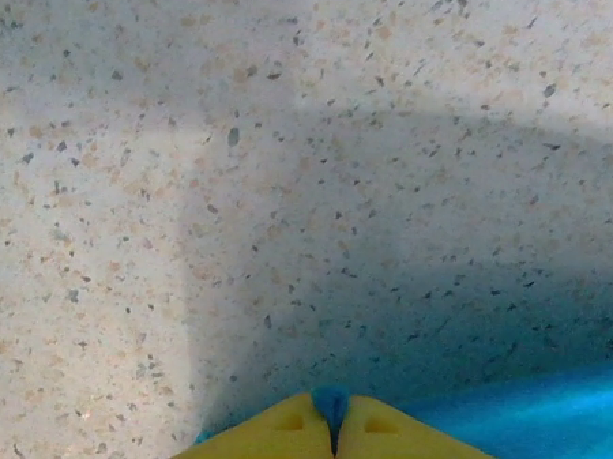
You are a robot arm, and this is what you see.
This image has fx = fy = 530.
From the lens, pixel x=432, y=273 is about 16 cm away.
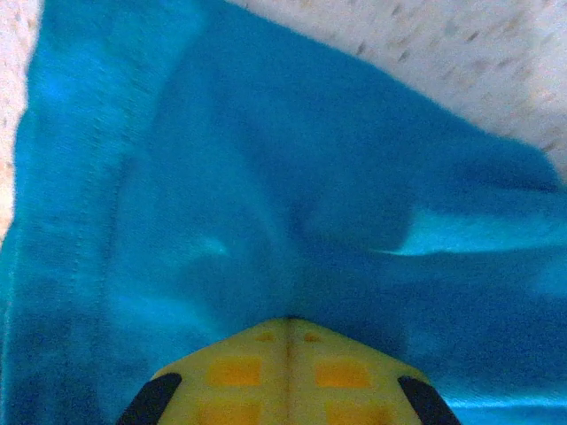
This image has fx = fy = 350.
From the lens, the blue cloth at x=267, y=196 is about 9 cm away.
